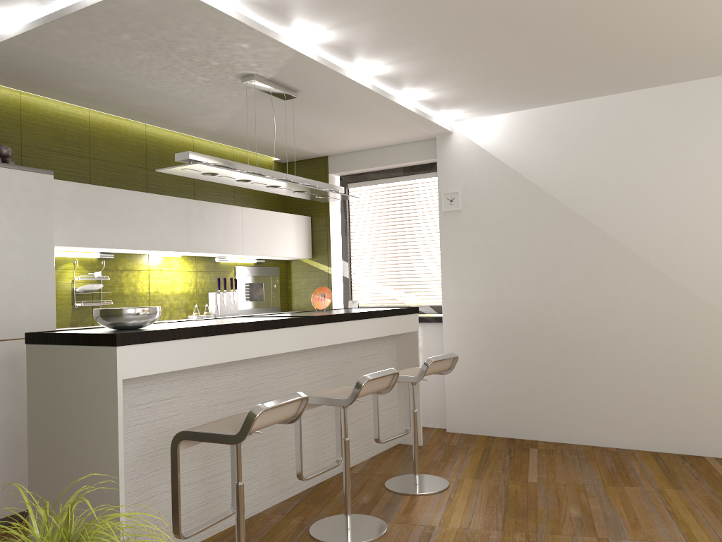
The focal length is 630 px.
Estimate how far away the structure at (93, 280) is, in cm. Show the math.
Opposite edges: (102, 259), (102, 306)
Real size ≈ 34.3 cm
Apparent size = 306 - 259 = 47 px
Distance = focal length * real size / apparent size = 630 * 34.3 / 47 = 459.8 cm
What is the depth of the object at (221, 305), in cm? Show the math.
Opposite edges: (208, 304), (237, 304)
Real size ≈ 26.2 cm
Apparent size = 237 - 208 = 29 px
Distance = focal length * real size / apparent size = 630 * 26.2 / 29 = 569.2 cm
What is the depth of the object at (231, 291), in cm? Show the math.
Opposite edges: (231, 278), (231, 303)
Real size ≈ 23.2 cm
Apparent size = 303 - 278 = 25 px
Distance = focal length * real size / apparent size = 630 * 23.2 / 25 = 584.6 cm
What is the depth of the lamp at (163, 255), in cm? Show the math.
Opposite edges: (149, 255), (181, 256)
Real size ≈ 26.5 cm
Apparent size = sqrt((181 - 149)^2 + (256 - 255)^2) = 32 px
Distance = focal length * real size / apparent size = 630 * 26.5 / 32 = 521.7 cm
